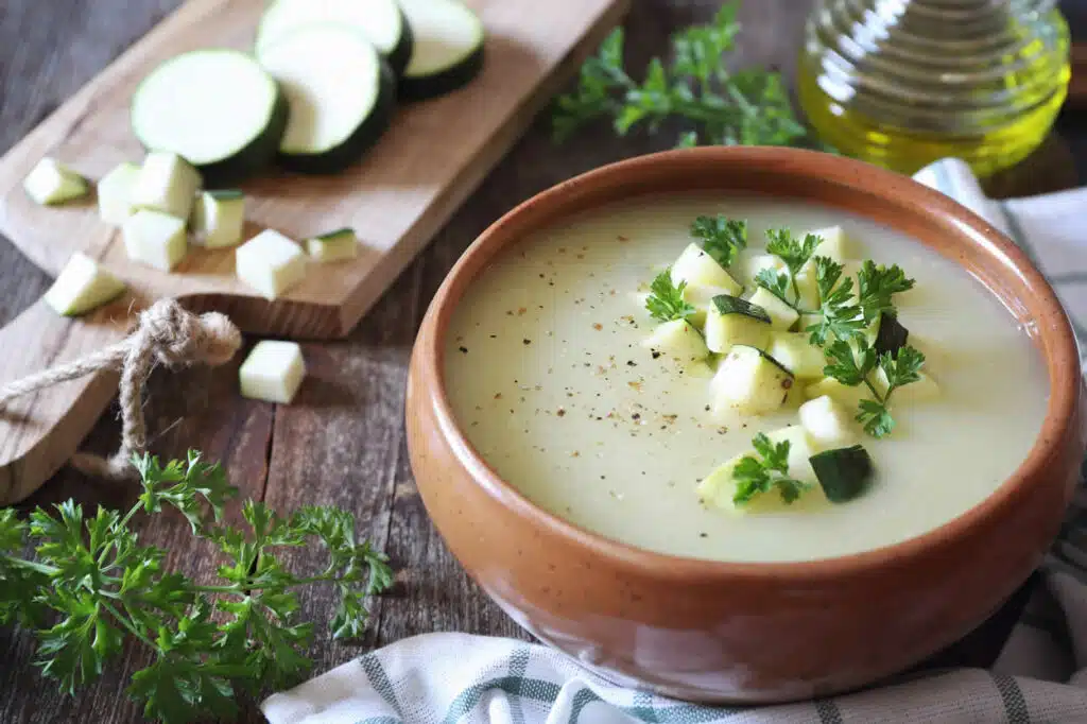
From where the picture was taken, the zucchini slice near (211,114) is about 25.0 inches away.
The range from the camera to the parsley sprig near (765,471) is 16.9 inches.
The fresh herb bunch near (847,321) appears at a camera distance of 18.1 inches.
